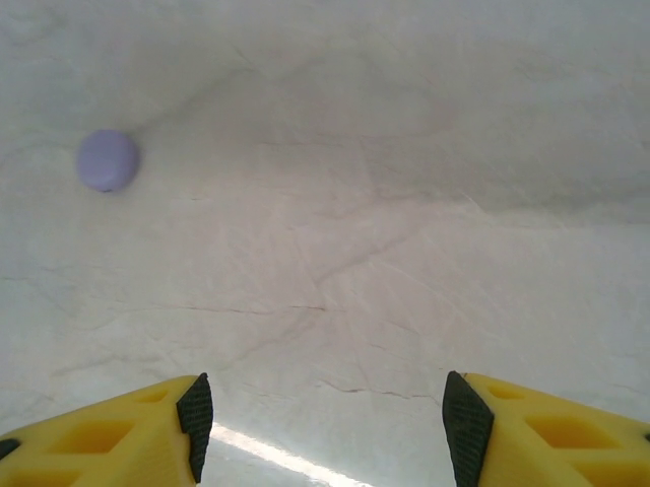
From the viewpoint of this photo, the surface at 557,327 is 0.22 metres away.
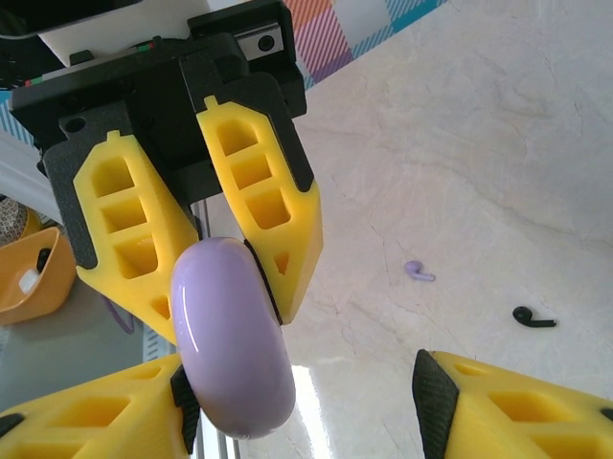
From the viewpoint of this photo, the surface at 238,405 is 0.08 metres away.
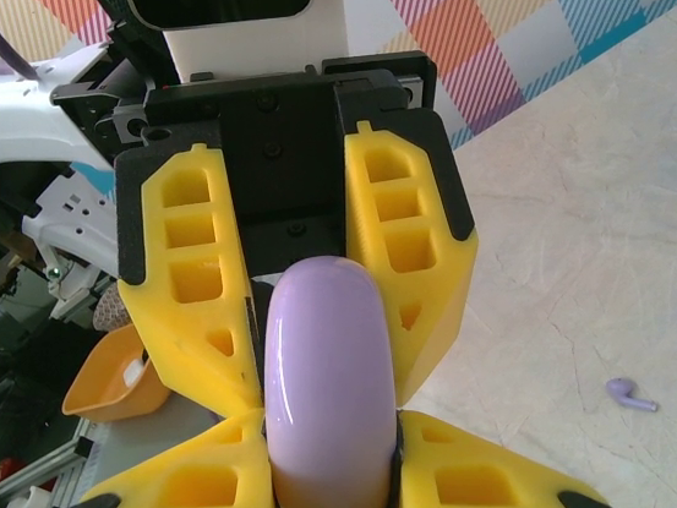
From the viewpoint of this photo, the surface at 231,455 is 0.07 metres away.
